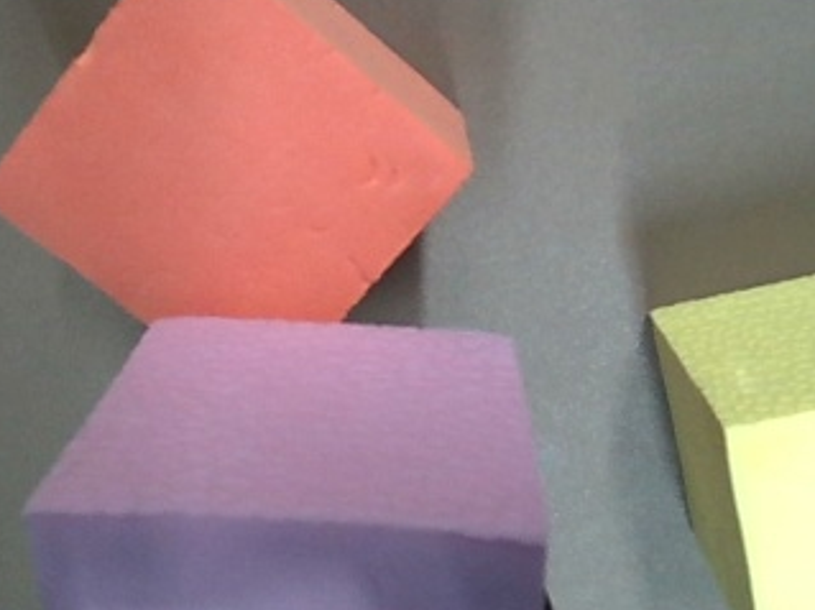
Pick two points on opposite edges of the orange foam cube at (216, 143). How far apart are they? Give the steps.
True size ~ 6.1 cm
Endpoints: (90, 42), (381, 275)
Size in the image = sqrt((381 - 90)**2 + (275 - 42)**2) = 373 px
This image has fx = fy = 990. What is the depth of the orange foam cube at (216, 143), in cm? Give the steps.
Depth = focal length * true size / size in the image = 990 * 6.1 / 373 = 16.2 cm
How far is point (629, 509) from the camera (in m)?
0.248
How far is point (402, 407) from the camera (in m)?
0.134
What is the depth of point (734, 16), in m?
0.210
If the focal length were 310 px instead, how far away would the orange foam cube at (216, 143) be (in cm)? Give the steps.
Depth = focal length * true size / size in the image = 310 * 6.1 / 373 = 5.1 cm
